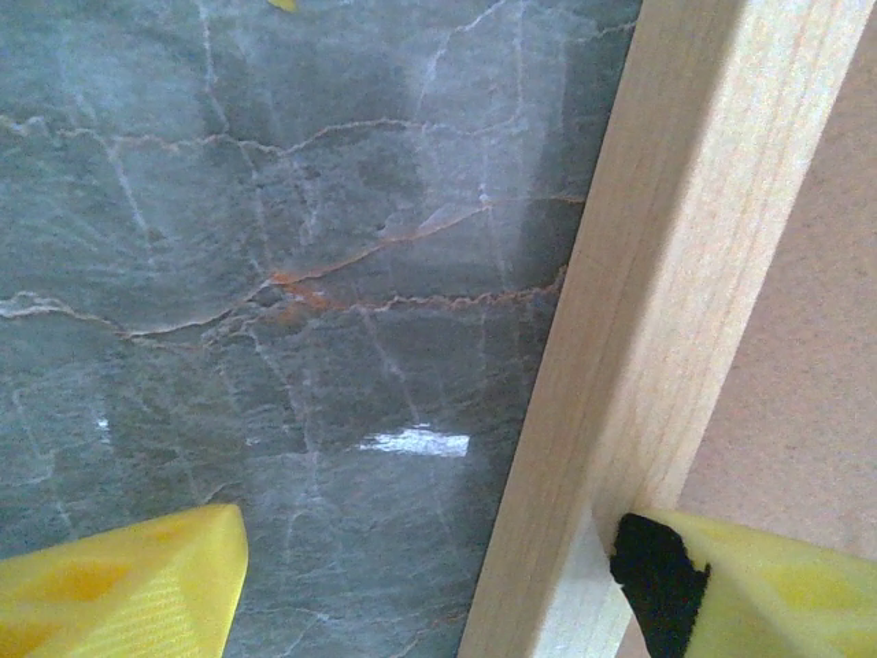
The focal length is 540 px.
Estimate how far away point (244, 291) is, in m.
0.088
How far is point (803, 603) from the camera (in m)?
0.064
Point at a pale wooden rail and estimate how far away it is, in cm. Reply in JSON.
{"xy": [732, 81], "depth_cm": 6.8}
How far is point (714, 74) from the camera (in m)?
0.068
